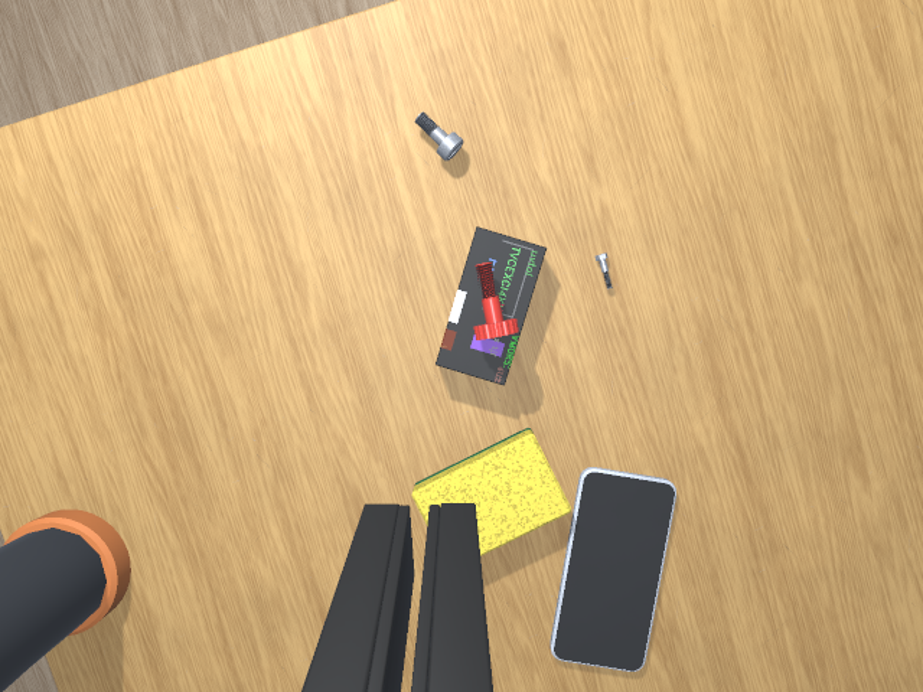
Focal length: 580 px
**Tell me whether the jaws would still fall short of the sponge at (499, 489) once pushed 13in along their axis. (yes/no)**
No

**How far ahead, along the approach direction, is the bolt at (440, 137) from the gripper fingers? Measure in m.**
About 0.344m

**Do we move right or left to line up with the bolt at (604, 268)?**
Right

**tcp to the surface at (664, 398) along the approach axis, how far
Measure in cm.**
About 29.5cm

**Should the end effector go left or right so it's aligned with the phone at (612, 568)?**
Right

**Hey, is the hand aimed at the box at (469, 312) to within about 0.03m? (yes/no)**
No

